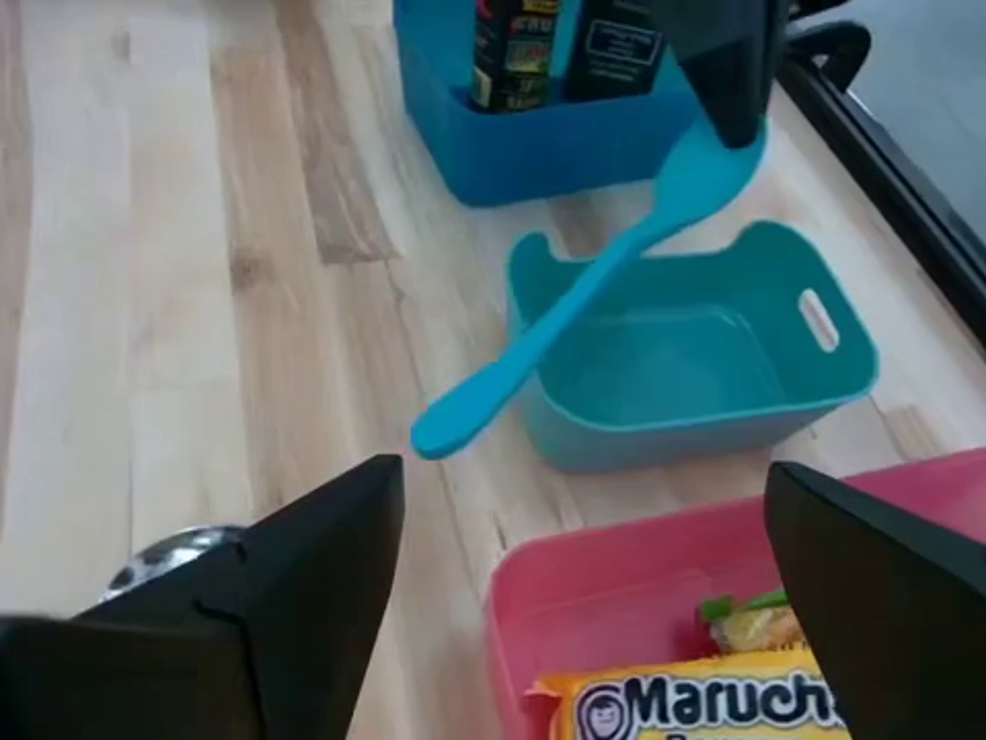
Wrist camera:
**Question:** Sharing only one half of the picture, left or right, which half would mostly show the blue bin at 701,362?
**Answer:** Right

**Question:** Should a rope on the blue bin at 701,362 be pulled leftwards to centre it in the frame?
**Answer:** Yes

